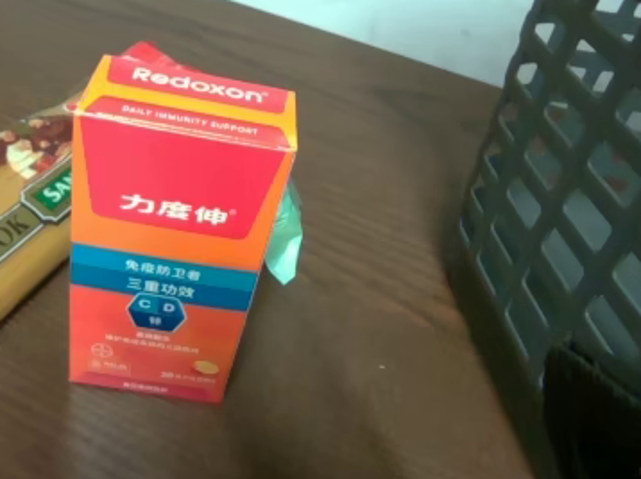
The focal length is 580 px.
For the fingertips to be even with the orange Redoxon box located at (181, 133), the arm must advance 0.091m.
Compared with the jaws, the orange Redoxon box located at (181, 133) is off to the left.
